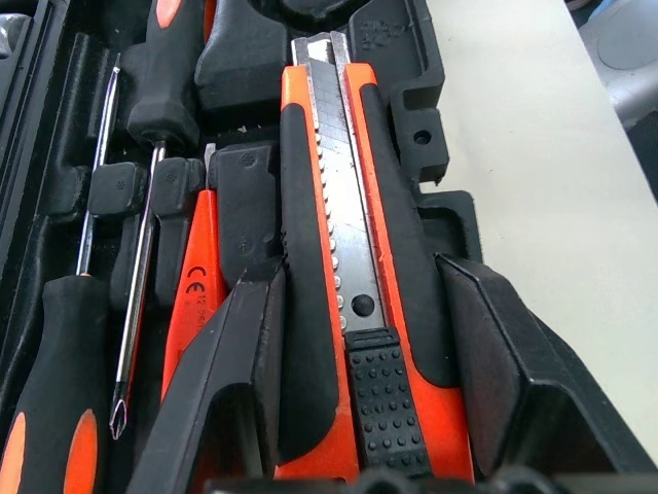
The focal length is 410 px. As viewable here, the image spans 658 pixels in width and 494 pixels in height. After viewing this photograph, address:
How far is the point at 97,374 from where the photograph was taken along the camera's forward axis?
11.5 cm

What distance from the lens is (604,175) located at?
0.442 ft

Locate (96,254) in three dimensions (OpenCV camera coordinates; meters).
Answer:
(-0.076, 0.002, 0.134)

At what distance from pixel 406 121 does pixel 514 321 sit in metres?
0.074

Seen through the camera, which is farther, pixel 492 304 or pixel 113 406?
pixel 113 406

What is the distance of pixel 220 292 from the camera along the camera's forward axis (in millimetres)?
115

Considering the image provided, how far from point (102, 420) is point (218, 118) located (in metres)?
0.103

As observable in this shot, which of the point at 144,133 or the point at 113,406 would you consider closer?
the point at 113,406

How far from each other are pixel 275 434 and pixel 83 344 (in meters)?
0.075

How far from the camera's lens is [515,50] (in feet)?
0.520

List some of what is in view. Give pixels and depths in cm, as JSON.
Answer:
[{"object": "utility knife", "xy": [356, 279], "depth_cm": 9.1}, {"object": "slim tester screwdriver", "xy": [193, 283], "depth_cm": 11.5}]

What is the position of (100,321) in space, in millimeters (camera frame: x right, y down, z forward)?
(-67, 21, 120)

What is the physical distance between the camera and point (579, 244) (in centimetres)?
12.8

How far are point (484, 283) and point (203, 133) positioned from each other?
115 millimetres

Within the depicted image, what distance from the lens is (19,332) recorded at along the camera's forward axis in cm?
12.1

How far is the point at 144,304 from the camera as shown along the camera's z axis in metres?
0.121

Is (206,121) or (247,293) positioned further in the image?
(206,121)

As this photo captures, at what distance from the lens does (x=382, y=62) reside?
5.31 inches
